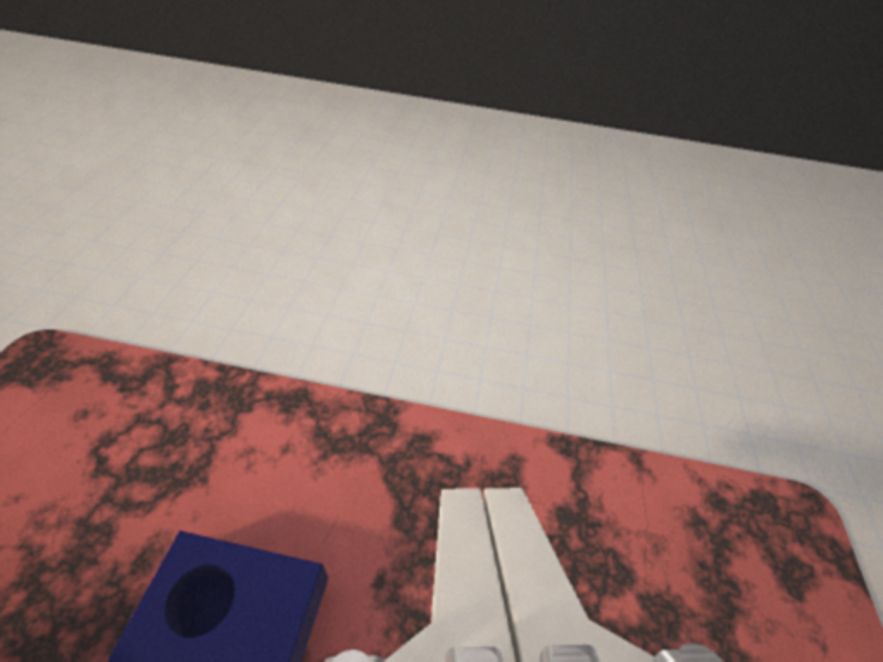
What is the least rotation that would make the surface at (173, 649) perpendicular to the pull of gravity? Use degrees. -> about 0 degrees
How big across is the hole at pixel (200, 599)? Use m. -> about 0.019 m
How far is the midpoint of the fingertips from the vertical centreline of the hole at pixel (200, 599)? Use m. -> about 0.075 m
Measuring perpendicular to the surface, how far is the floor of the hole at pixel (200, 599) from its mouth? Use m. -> about 0.013 m
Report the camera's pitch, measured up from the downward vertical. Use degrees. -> about 41 degrees
